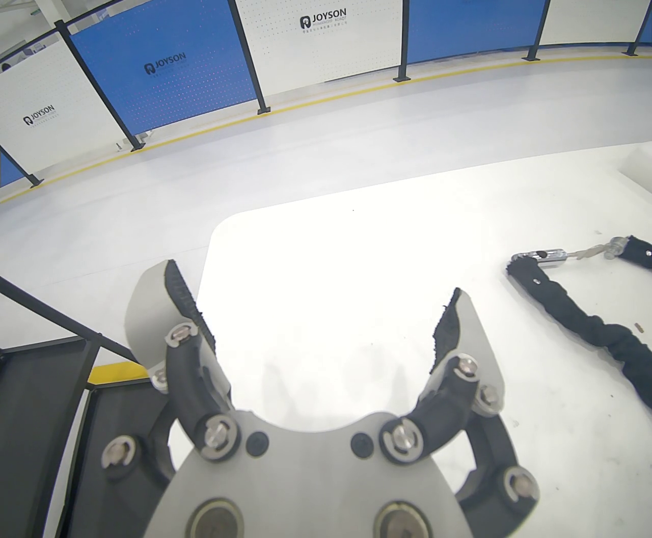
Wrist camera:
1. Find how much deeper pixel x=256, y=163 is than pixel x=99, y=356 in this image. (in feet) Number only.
2.3
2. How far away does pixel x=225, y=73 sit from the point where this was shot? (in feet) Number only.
6.7
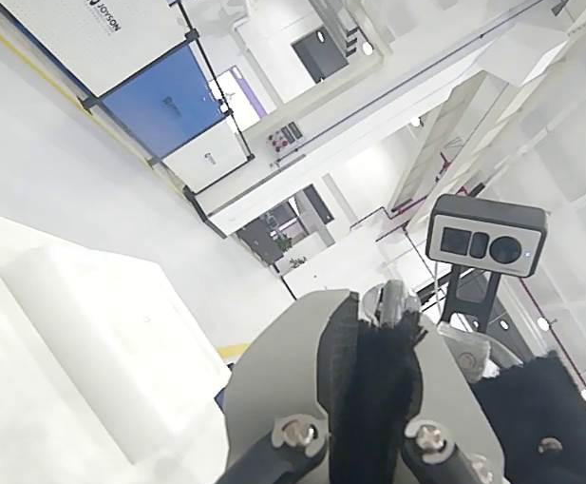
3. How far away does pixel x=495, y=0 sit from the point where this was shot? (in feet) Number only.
13.9
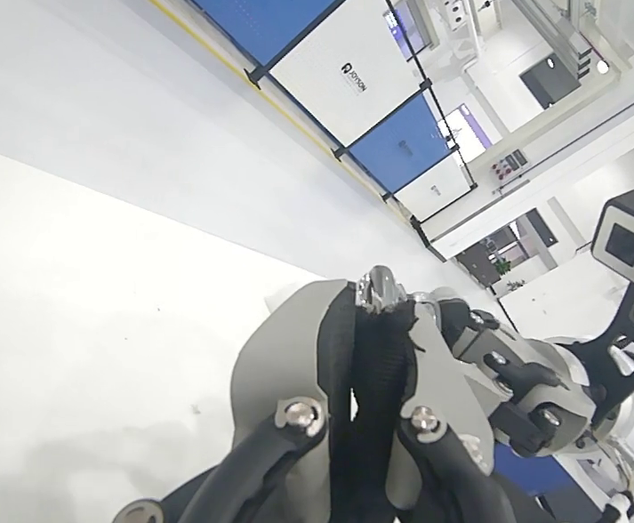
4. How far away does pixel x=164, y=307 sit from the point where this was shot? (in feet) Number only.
1.1
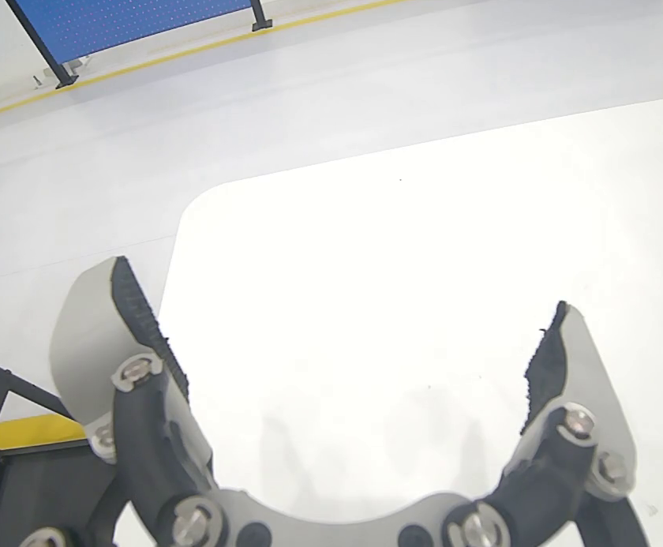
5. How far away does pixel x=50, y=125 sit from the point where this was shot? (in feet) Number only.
6.9
